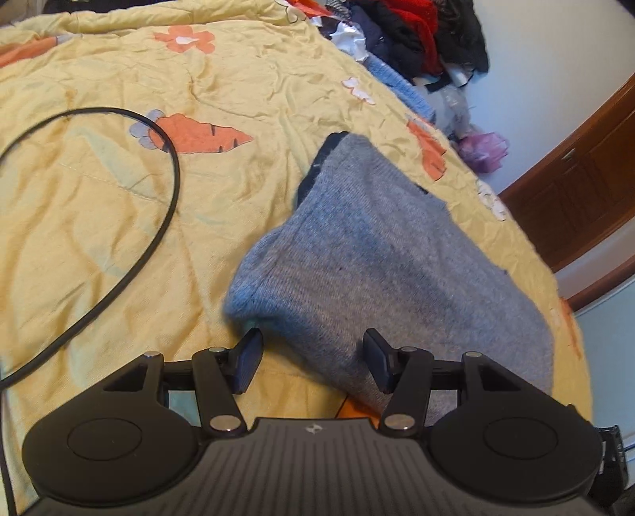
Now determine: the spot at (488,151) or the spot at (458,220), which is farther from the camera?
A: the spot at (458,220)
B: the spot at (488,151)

B

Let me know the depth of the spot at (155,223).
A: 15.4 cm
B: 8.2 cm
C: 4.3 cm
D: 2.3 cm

A

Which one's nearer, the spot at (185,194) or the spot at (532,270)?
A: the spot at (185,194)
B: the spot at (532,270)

A

